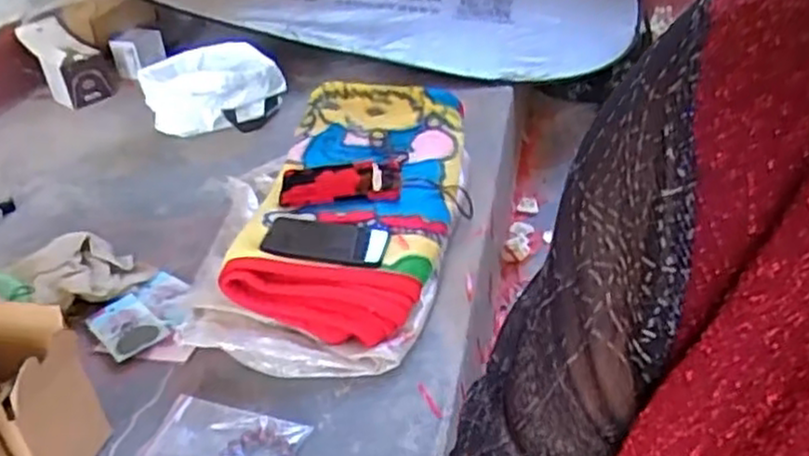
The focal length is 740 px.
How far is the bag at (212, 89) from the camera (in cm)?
153.9
